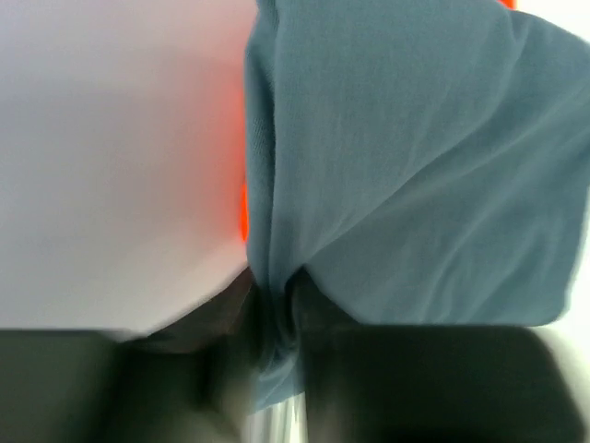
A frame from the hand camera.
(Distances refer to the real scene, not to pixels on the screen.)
The estimated distance from the point at (519,242) to the point at (194,261) is 0.253 m.
Comparing how far the point at (33,238) and the point at (194,261) are from the camera, the farther is the point at (194,261).
The estimated depth of the point at (158,377) from the camera is 0.042 m.
Of the point at (519,242) and the point at (93,194), the camera is farther from the point at (519,242).
Measured from the camera, the point at (223,77) is 0.308 m away.
